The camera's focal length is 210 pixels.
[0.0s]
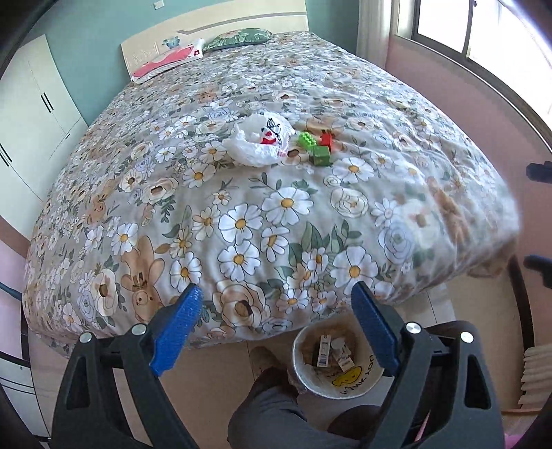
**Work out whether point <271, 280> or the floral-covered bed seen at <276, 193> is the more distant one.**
floral-covered bed seen at <276, 193>

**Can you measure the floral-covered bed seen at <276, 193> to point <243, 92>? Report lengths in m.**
0.514

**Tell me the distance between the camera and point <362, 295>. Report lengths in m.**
0.096

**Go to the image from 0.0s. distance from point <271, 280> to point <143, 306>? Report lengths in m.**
0.227

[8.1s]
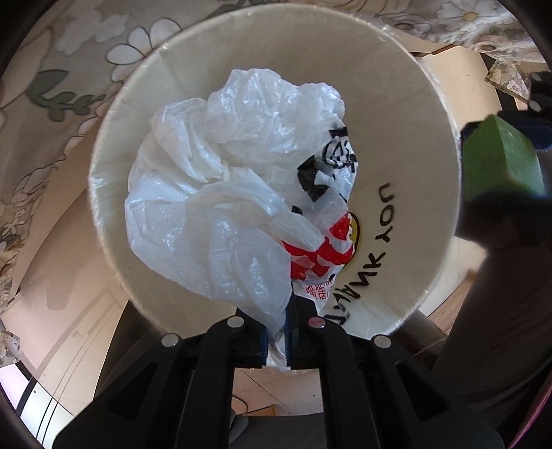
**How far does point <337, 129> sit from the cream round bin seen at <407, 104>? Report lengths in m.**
0.099

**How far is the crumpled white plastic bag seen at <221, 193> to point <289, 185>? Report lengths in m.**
0.032

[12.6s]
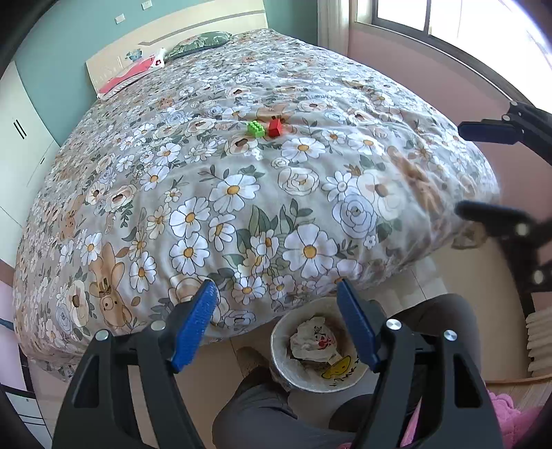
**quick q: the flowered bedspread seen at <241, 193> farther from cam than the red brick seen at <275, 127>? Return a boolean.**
false

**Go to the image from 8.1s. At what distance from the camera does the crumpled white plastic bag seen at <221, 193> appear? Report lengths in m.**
0.073

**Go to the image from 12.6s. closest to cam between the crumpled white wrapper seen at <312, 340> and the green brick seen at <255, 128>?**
green brick

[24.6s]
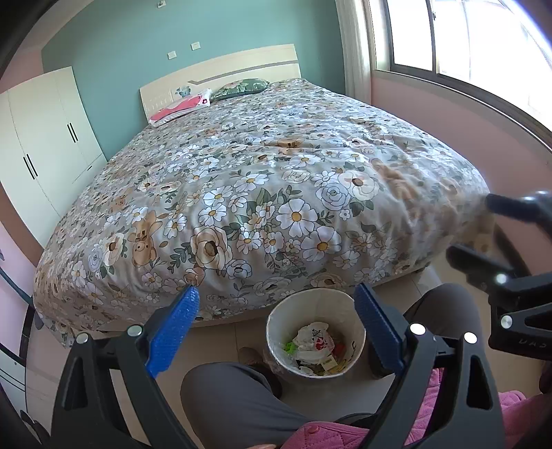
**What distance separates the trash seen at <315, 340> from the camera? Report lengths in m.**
0.585

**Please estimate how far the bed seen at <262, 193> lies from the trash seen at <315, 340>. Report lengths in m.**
0.468

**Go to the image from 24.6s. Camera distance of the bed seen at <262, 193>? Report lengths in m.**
0.434

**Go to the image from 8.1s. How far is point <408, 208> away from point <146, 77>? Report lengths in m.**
0.227

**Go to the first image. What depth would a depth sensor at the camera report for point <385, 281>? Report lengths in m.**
0.299

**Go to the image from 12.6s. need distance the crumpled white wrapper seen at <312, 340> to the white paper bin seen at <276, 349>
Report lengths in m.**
0.171

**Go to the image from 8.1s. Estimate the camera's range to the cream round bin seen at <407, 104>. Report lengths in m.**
0.123

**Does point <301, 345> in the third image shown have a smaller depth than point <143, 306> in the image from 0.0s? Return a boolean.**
false

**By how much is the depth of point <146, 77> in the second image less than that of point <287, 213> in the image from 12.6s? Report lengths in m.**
0.225

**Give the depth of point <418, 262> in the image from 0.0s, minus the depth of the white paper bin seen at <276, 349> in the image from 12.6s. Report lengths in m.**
-0.163

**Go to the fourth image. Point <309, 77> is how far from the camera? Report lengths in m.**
1.923

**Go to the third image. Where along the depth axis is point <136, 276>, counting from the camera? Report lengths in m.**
0.274

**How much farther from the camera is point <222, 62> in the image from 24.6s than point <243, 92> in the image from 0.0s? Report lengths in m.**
1.021

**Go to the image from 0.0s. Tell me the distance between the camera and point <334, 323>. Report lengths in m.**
0.640

